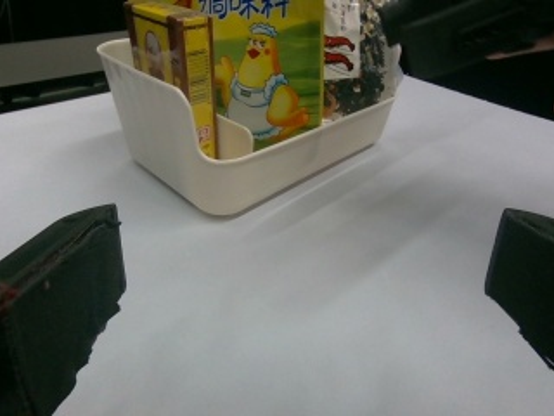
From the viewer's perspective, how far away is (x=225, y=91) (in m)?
0.263

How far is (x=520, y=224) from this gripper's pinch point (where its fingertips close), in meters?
0.054

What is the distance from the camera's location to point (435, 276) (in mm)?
234

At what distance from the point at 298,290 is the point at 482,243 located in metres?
0.140

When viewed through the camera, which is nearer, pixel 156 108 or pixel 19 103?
pixel 156 108

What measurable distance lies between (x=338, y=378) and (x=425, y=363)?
0.046 m

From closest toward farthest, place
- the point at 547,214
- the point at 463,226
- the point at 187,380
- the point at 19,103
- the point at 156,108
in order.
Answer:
the point at 187,380 → the point at 156,108 → the point at 463,226 → the point at 547,214 → the point at 19,103

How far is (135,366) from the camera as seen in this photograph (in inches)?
6.78

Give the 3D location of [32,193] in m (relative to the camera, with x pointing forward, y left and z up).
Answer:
(0.270, 0.180, 0.011)

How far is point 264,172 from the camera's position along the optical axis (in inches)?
9.94

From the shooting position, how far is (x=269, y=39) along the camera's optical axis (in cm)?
24.5

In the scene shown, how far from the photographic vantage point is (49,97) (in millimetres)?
1854

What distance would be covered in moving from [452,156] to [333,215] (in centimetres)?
16.7

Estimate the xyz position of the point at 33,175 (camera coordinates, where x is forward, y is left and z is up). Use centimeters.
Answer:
(28.9, 19.2, 2.5)

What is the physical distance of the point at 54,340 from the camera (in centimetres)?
6.2

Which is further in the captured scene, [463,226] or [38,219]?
[463,226]

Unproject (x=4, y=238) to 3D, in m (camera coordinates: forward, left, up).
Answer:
(0.231, 0.172, -0.019)

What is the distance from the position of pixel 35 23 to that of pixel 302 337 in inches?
73.94

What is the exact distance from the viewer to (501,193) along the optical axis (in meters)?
0.319

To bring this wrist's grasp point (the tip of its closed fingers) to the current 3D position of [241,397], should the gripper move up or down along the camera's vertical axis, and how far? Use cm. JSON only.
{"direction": "down", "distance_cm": 7.7}

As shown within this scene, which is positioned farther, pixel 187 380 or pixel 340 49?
pixel 340 49

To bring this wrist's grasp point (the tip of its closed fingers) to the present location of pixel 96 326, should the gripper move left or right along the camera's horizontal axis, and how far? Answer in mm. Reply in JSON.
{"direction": "left", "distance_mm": 44}

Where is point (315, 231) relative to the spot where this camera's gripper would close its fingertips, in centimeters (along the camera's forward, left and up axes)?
(14.9, -1.9, -1.0)

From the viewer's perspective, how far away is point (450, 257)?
250mm

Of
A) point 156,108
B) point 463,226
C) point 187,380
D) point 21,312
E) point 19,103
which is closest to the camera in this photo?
point 21,312

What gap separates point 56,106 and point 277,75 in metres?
0.275

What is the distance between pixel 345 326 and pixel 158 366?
0.315 ft
